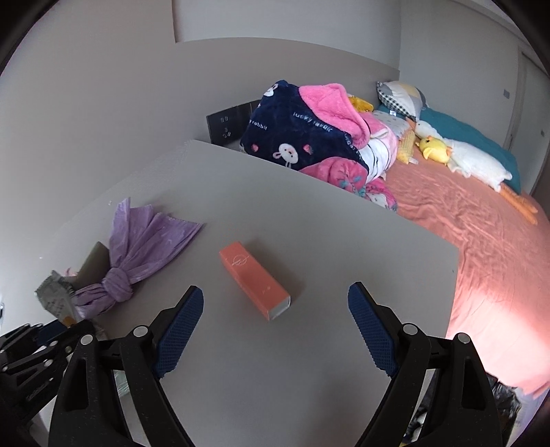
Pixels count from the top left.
**Which side of the image centre is crowded by the yellow plush, left or right?**
right

**To push the yellow plush off the nearer of the photo's left and right edges, which side of it do I poke, left or right?**
left

